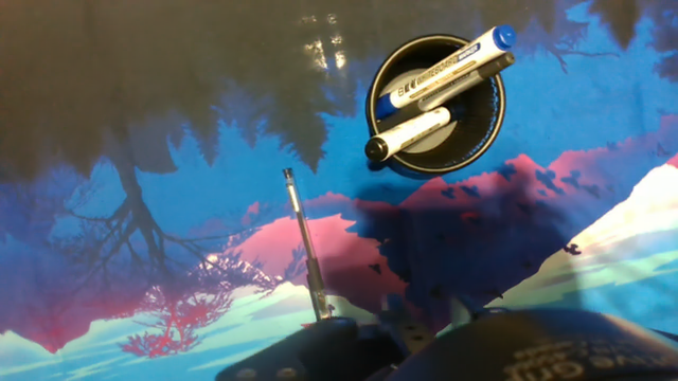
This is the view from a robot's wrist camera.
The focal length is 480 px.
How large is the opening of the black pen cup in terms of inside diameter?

Roughly 0.084 meters

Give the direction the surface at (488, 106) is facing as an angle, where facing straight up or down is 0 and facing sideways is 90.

Roughly 89 deg

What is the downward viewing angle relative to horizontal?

Roughly 81 deg

